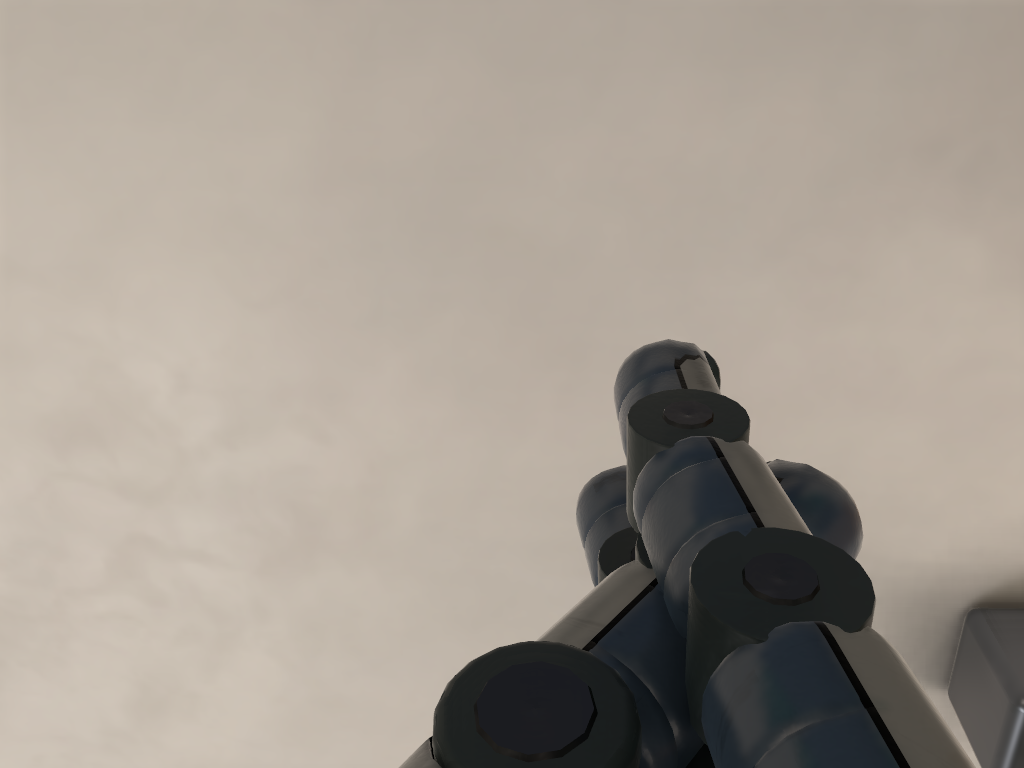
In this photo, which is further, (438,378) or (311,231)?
(438,378)

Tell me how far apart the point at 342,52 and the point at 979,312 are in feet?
0.709

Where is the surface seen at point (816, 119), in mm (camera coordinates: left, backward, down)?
(-90, -258, -78)

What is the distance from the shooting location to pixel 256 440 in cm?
32.6

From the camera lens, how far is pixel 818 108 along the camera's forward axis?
10.11 inches

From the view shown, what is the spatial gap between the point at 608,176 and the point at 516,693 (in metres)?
0.219

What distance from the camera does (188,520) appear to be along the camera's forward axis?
347 millimetres

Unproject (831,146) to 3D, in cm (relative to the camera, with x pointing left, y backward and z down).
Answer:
(-9.6, -26.2, -7.1)

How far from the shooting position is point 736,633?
0.068m

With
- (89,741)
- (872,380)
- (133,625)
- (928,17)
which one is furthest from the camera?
(89,741)

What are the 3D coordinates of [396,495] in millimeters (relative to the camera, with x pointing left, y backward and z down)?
(44, -334, 43)

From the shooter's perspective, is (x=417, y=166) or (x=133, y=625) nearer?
(x=417, y=166)

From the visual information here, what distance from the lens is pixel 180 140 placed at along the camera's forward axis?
0.902ft

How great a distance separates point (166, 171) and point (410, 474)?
134 millimetres

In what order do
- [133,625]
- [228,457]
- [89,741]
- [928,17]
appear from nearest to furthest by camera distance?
1. [928,17]
2. [228,457]
3. [133,625]
4. [89,741]

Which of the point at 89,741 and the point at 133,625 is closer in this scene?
the point at 133,625

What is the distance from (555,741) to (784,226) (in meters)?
0.234

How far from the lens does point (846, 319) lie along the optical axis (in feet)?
0.942

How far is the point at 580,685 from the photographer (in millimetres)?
74

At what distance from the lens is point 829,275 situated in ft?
0.920

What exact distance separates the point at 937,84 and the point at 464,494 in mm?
206

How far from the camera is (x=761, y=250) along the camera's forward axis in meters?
0.278
